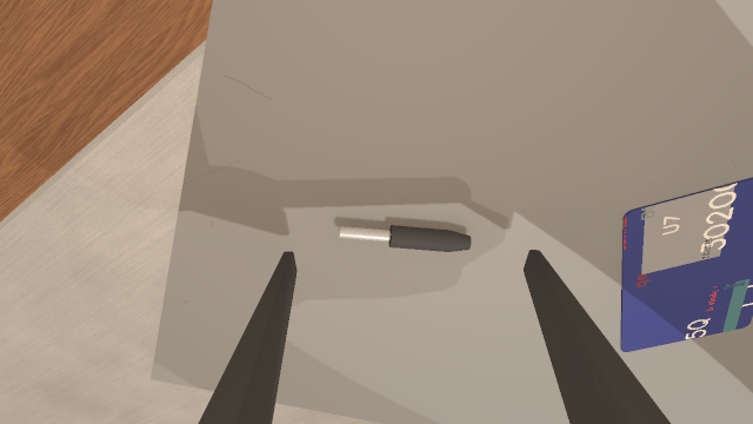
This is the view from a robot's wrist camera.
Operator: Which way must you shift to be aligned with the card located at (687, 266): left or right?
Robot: right
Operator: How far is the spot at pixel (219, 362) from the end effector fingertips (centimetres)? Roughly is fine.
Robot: About 11 centimetres.
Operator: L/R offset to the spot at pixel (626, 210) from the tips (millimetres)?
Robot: Something like 76 millimetres to the right.
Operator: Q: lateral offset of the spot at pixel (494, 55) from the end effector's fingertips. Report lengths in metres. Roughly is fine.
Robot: Looks like 0.02 metres to the right.
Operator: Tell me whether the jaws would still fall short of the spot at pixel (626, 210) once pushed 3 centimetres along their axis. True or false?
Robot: false
